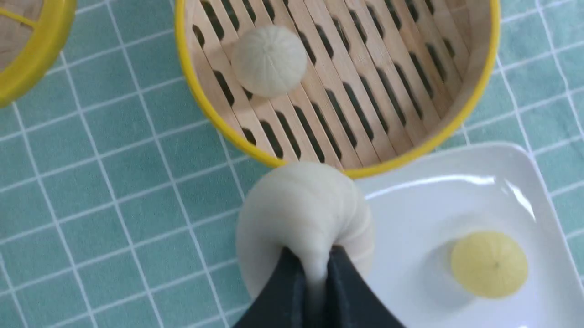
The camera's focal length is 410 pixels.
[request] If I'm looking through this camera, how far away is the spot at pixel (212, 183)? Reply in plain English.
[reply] The spot at pixel (212, 183) has a depth from the camera of 33.0 cm.
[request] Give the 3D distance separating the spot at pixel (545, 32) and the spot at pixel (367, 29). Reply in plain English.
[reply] distance from the spot at pixel (545, 32) to the spot at pixel (367, 29) is roughly 16.4 cm
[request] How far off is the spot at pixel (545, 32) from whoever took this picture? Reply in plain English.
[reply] The photo places the spot at pixel (545, 32) at a depth of 35.2 cm.
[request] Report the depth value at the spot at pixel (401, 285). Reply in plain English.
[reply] The scene depth at the spot at pixel (401, 285) is 32.3 cm.
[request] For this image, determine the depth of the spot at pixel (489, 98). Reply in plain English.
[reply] The spot at pixel (489, 98) is at a depth of 34.4 cm.
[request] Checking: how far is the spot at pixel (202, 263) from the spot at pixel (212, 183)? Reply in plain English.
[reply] The segment joining the spot at pixel (202, 263) and the spot at pixel (212, 183) has a length of 6.4 cm.
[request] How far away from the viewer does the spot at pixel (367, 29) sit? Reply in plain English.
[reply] The z-distance from the camera to the spot at pixel (367, 29) is 31.2 cm.
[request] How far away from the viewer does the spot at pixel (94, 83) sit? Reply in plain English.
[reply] The spot at pixel (94, 83) has a depth from the camera of 32.7 cm.
